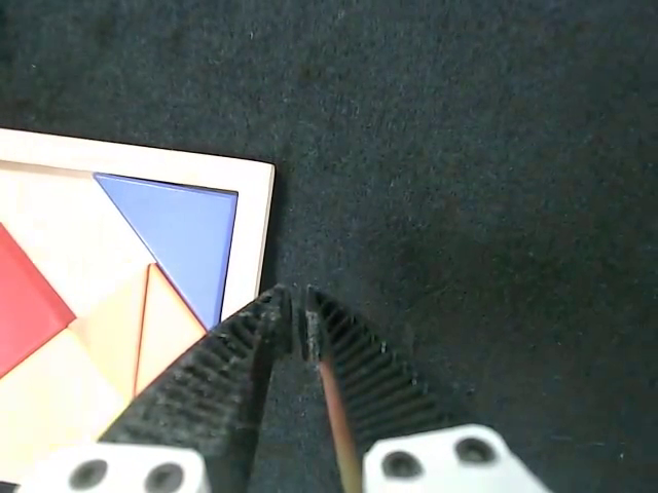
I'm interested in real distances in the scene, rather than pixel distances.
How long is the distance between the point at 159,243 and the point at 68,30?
0.078m

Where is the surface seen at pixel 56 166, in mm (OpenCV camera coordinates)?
(-88, -24, 154)

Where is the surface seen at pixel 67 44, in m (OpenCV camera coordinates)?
(-0.085, -0.065, 0.156)

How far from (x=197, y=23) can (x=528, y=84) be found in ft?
0.363

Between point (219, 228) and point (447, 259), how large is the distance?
0.077 m

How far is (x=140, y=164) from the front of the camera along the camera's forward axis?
0.154m

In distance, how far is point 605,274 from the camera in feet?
0.517

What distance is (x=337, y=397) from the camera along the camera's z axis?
0.094 m

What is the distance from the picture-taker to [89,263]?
0.156 meters

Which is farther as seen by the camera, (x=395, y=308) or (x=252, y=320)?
(x=395, y=308)

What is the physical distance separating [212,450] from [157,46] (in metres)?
0.131

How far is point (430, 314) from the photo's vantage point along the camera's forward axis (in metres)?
0.160

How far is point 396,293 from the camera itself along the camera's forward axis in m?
0.160

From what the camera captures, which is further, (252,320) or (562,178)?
(562,178)

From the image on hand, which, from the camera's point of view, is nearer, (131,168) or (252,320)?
(252,320)

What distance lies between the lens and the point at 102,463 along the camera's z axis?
7.5cm

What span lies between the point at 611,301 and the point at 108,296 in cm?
16.8

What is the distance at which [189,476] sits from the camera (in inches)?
2.82

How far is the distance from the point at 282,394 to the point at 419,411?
8.5 cm

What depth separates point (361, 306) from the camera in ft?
0.526

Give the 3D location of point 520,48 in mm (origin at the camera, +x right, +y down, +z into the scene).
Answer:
(64, -62, 153)
